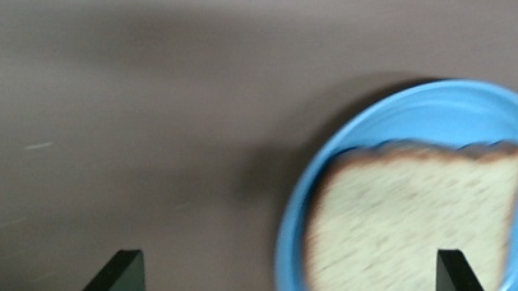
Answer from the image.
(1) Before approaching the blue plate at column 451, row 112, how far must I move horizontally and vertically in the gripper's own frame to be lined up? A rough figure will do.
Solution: Right by 90 millimetres, up by 24 millimetres.
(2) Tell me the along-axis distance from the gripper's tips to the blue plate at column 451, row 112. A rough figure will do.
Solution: ~147 millimetres.
